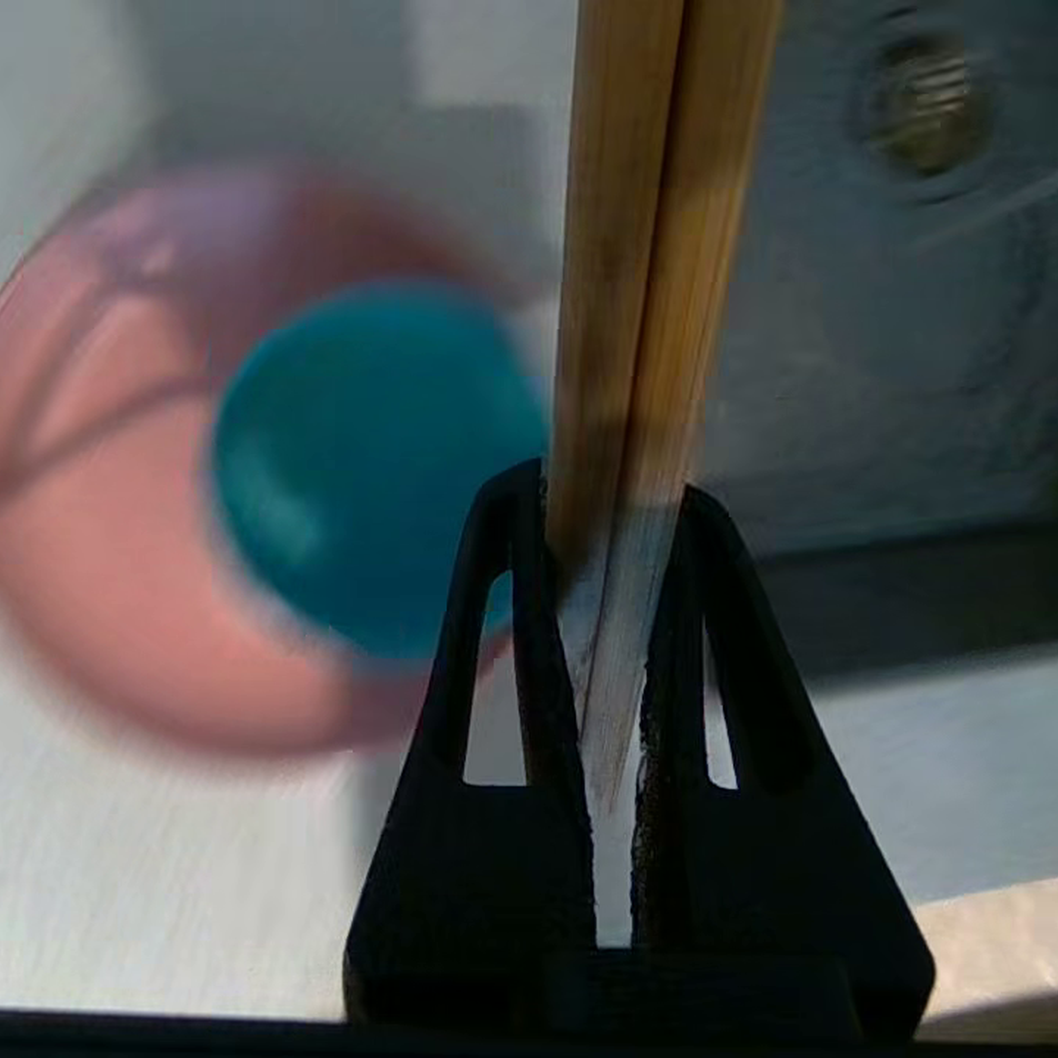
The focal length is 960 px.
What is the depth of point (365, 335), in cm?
29.1
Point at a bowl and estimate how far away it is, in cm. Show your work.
Pixel: (362, 454)
Edge pixels: (284, 604), (456, 288)
Size in the image = √((456 - 284)² + (604 - 288)²) = 360 px
Physical size ≈ 11.0 cm
Distance = focal length · physical size / size in the image = 960 · 11.0 / 360 = 29.3 cm
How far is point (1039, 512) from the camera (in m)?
0.613
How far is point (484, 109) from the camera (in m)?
0.343
